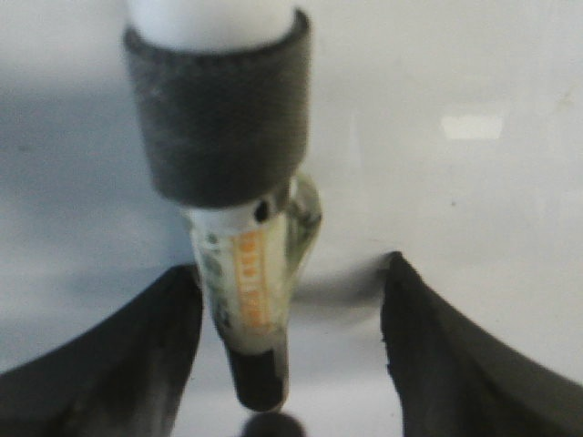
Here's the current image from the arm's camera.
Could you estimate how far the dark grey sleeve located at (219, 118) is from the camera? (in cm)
5.5 cm.

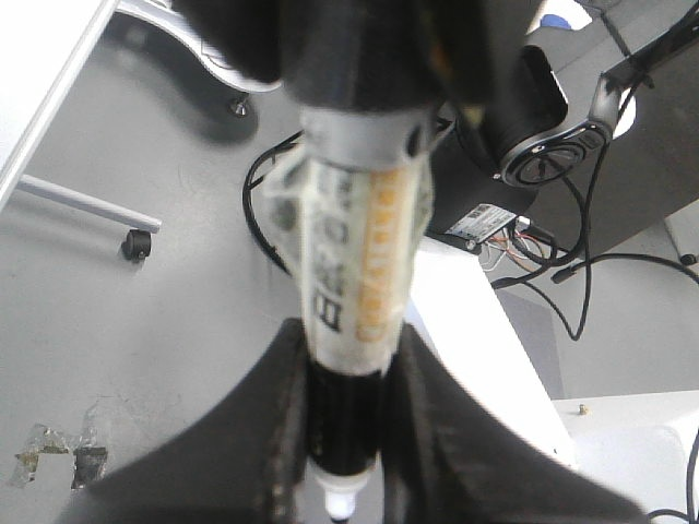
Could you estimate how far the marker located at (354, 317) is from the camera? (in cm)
8.8 cm.

